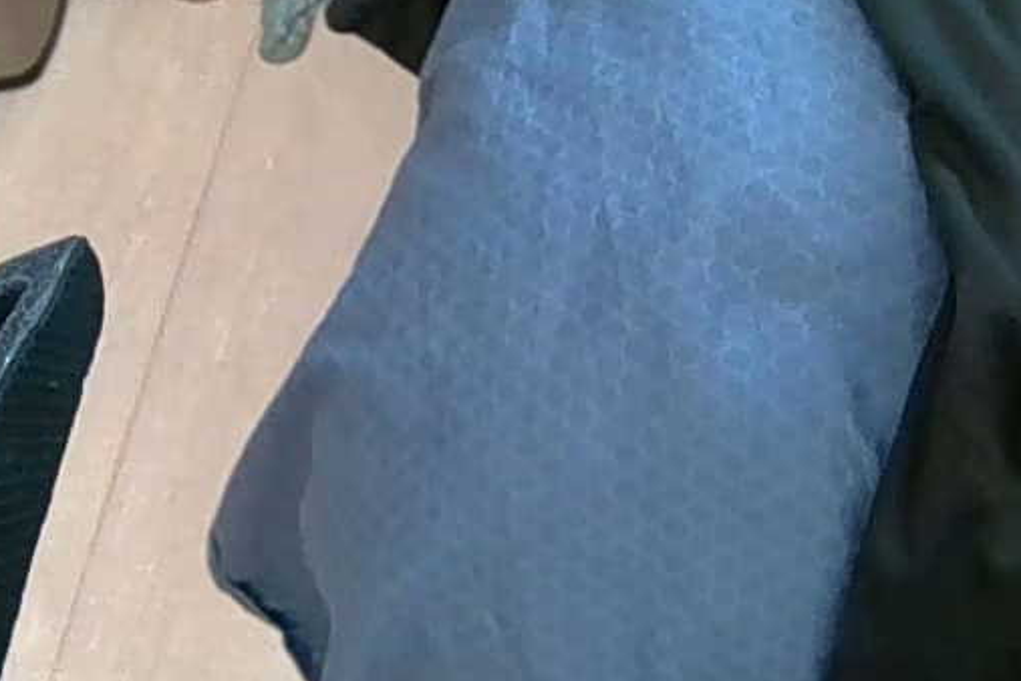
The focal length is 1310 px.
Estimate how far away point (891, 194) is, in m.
0.323
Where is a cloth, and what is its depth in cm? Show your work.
Position in the image: (556, 472)
Endpoints: (312, 337), (903, 399)
Apparent size = √((903 − 312)² + (399 − 337)²) = 594 px
Real size ≈ 16.2 cm
Depth = focal length × real size / apparent size = 1310 × 16.2 / 594 = 35.7 cm
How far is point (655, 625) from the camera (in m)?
0.325
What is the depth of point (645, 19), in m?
0.369
